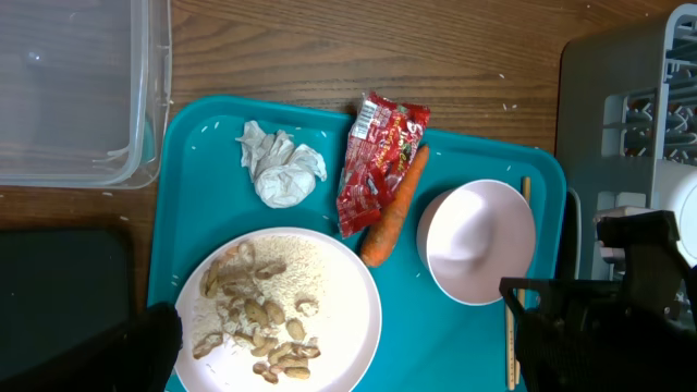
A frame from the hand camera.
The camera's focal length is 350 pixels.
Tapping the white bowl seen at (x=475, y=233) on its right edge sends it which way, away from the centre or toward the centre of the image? toward the centre
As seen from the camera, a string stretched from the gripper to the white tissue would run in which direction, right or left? left
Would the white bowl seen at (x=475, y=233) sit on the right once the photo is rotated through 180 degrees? no
